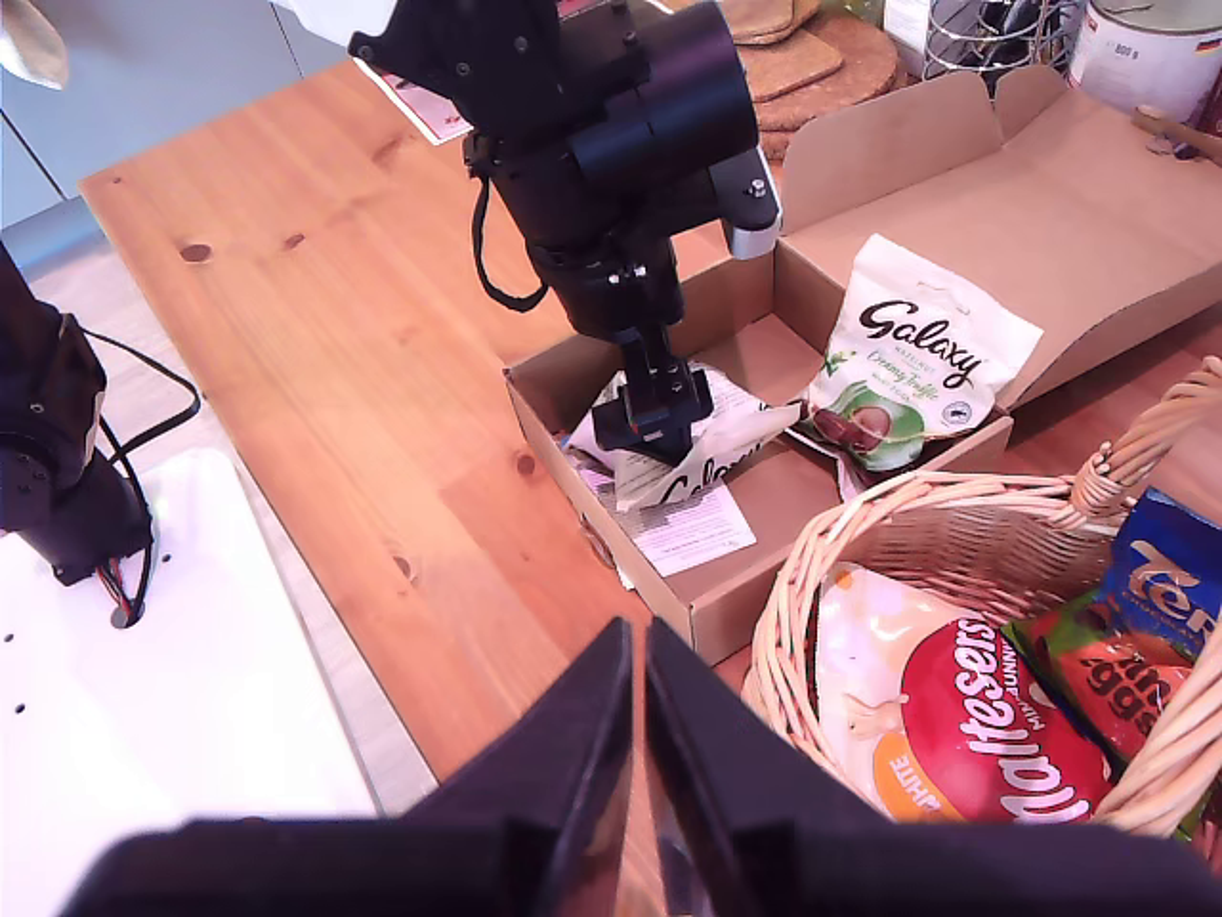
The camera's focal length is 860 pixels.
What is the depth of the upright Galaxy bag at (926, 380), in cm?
49.6
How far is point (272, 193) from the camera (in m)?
0.780
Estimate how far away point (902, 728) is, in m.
0.368
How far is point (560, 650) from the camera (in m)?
0.467
